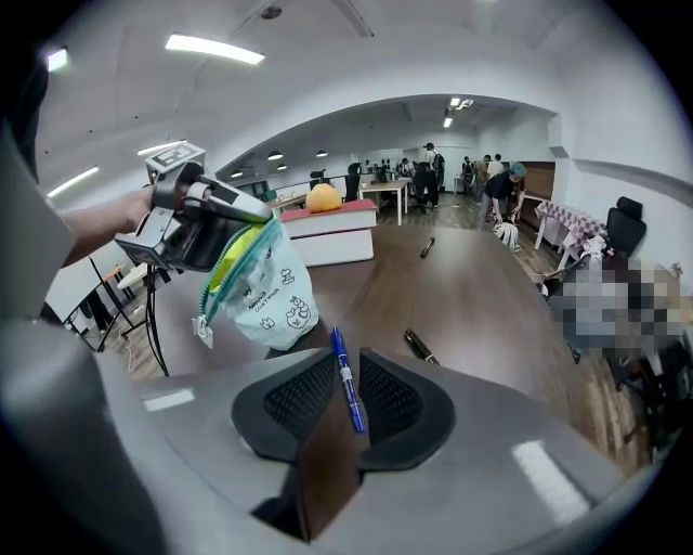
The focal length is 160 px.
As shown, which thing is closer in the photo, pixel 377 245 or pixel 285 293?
pixel 285 293

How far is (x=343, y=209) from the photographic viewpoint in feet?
1.26

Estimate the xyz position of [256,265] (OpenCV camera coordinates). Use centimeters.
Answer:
(-10.5, -0.8, 17.9)

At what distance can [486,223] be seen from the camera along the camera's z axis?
258.3cm

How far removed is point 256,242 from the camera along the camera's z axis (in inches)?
6.58

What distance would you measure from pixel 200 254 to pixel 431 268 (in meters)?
0.43

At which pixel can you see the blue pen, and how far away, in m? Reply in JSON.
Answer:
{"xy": [340, 346], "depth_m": 0.216}

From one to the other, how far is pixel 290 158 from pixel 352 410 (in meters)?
6.15

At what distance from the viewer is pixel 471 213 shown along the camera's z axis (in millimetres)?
3224

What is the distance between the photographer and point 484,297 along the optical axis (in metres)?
0.25

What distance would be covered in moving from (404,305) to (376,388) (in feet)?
0.68

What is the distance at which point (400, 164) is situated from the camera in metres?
4.52

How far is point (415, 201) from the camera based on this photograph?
372.6 centimetres

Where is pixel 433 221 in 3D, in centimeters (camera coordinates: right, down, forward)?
(175.1, -99.3, 293.1)

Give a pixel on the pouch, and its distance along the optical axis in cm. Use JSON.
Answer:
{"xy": [265, 288], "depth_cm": 20.1}

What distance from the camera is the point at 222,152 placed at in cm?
324.9

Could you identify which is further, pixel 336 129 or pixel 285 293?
pixel 336 129

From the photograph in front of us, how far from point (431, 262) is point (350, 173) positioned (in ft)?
6.98

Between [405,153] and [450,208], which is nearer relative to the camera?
[450,208]
